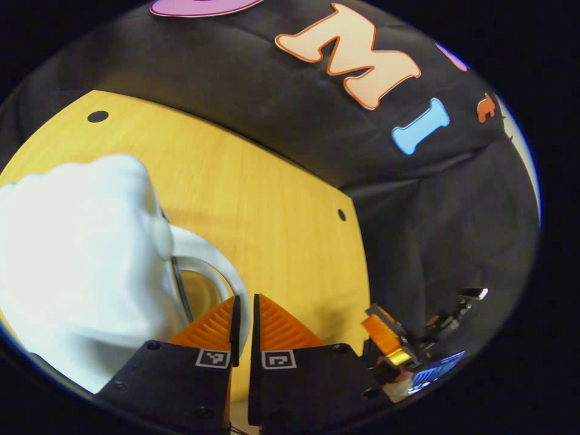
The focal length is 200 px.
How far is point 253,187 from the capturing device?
46.3 cm

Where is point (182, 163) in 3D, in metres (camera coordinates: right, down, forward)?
(-0.223, -0.135, 0.351)

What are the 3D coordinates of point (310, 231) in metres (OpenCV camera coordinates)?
(0.059, 0.045, 0.538)

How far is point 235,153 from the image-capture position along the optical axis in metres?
0.476

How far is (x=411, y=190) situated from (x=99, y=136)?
1.128m

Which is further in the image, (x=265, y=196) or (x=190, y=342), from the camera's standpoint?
(x=265, y=196)

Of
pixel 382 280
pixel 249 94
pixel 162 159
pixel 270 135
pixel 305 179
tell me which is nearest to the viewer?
pixel 162 159

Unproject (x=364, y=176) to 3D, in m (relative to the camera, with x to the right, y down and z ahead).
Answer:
(0.301, -0.180, 0.713)

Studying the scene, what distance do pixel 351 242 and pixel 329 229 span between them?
0.136m

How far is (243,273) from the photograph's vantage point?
0.340 metres

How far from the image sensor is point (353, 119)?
0.466m

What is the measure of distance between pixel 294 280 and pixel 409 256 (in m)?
0.682

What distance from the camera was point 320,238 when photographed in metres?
0.559

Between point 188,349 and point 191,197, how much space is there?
336 mm

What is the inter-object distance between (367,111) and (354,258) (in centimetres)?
53.9

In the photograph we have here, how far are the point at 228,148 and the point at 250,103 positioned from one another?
0.504 ft

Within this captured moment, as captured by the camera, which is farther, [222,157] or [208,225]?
[222,157]

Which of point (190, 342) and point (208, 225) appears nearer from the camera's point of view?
point (190, 342)

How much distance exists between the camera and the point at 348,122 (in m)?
0.477

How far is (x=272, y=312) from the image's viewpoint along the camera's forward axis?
0.346 feet

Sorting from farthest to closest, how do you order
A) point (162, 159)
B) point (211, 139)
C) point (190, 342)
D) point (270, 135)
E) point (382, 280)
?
1. point (382, 280)
2. point (270, 135)
3. point (211, 139)
4. point (162, 159)
5. point (190, 342)

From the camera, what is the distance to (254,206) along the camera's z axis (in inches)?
17.17

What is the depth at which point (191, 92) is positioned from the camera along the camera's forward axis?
34.0 centimetres
